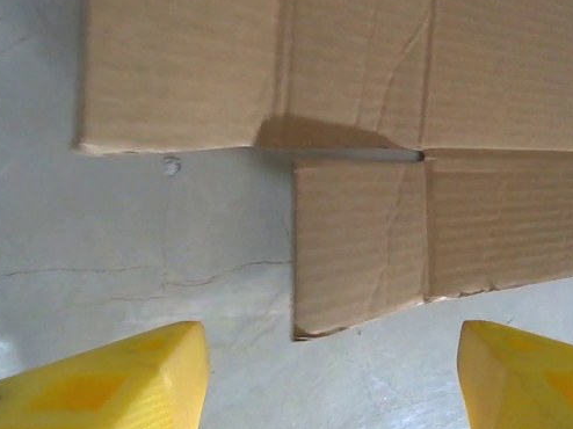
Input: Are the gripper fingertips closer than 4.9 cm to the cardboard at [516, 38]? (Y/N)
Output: N
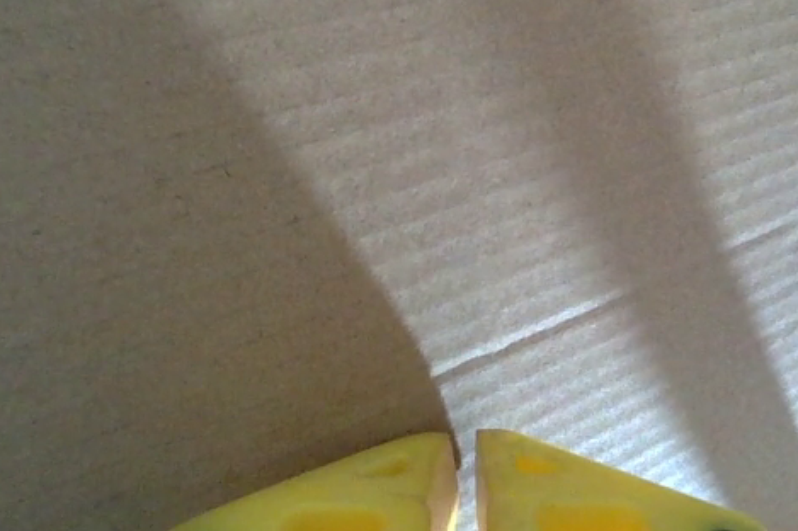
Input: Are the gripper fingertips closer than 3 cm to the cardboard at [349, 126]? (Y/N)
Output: N
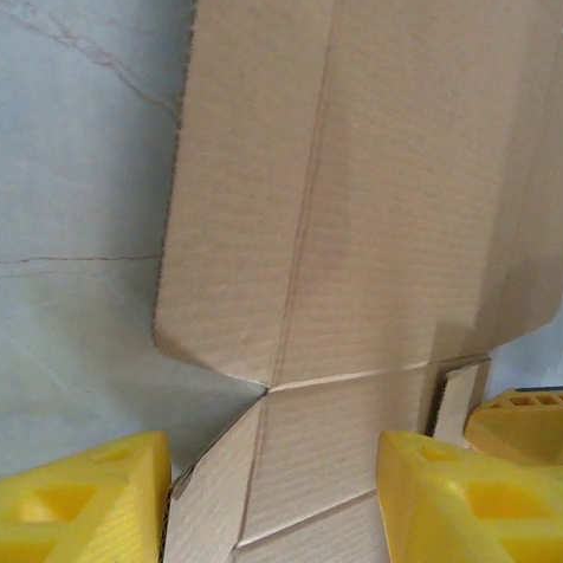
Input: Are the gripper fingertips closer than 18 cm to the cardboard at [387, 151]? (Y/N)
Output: Y
